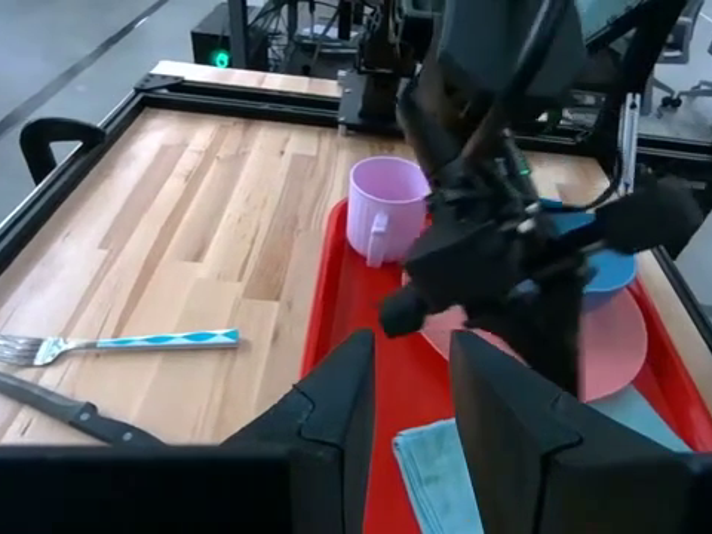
Operator: Which lies at the greater depth: point [626, 48] or point [298, 45]?
Robot: Point [298, 45]
Operator: Hey, which is nearer the camera, point [168, 220] or point [310, 110]?
Robot: Point [168, 220]
Operator: At what distance from the camera does point [530, 246] appear?
Robot: Approx. 25.1 centimetres
Operator: Which has the larger distance to the camera, point [178, 214] or point [160, 401]?
Robot: Point [178, 214]
